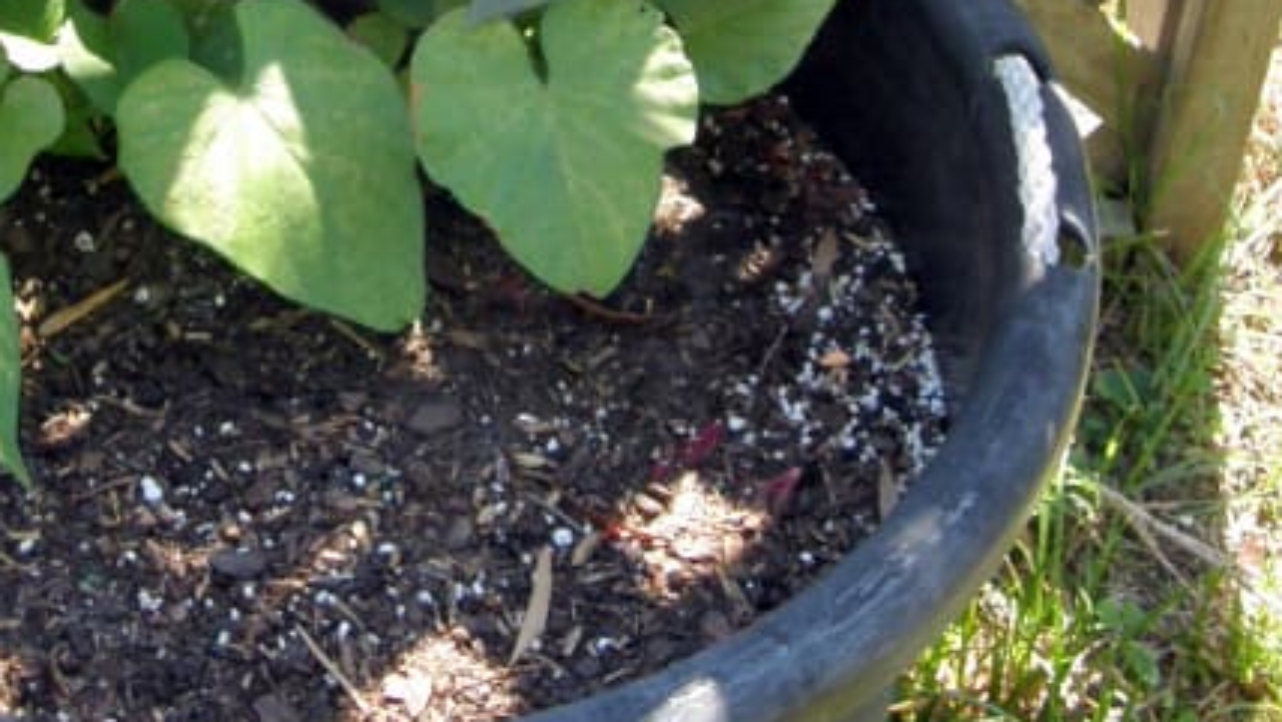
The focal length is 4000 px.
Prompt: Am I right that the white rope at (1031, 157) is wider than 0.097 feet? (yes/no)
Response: No.

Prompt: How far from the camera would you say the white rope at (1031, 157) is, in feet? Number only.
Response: 4.6

